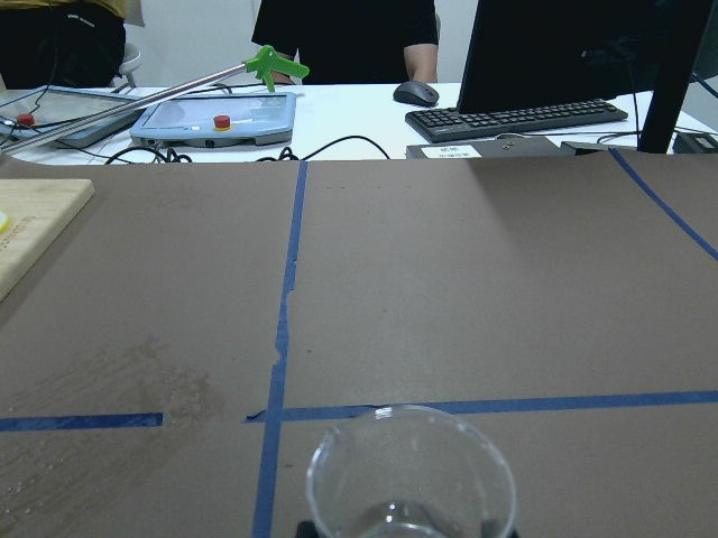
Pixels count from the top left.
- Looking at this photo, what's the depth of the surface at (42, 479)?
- The depth is 29.7 cm.
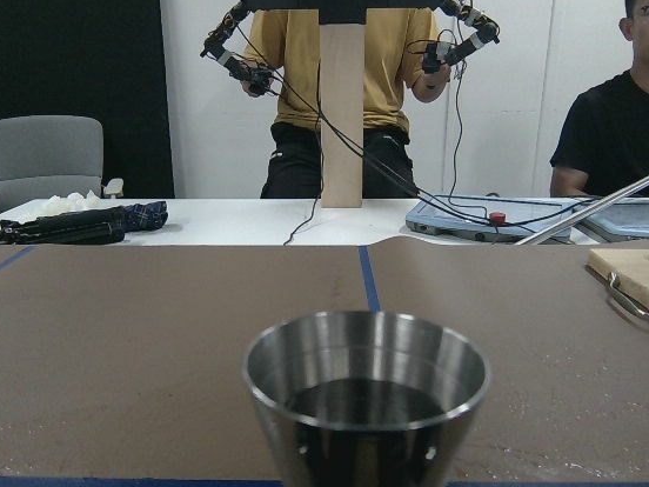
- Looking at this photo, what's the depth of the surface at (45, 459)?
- The depth is 29.7 cm.
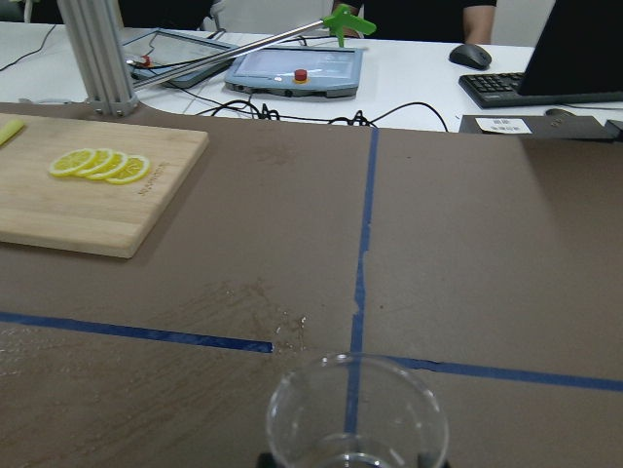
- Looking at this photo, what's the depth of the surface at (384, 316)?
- The depth is 41.2 cm.
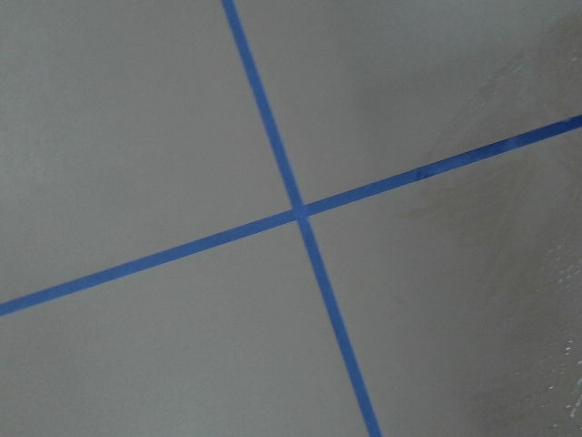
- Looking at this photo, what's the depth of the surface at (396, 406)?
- The depth is 33.9 cm.
